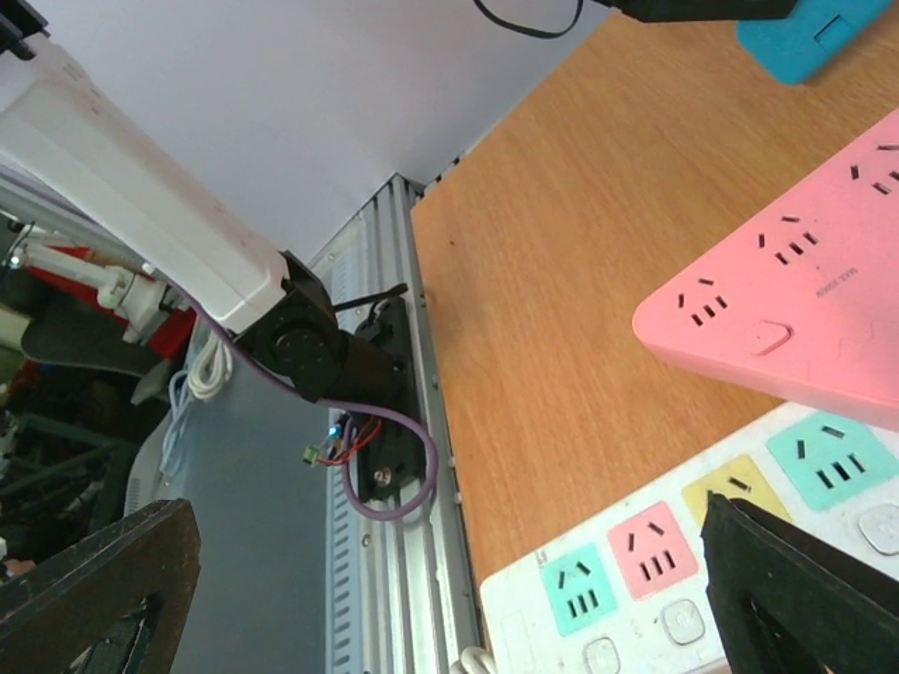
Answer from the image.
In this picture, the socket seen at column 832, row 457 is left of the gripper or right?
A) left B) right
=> B
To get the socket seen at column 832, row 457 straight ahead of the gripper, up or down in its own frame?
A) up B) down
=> B
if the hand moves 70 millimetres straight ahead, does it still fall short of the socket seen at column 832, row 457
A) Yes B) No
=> A
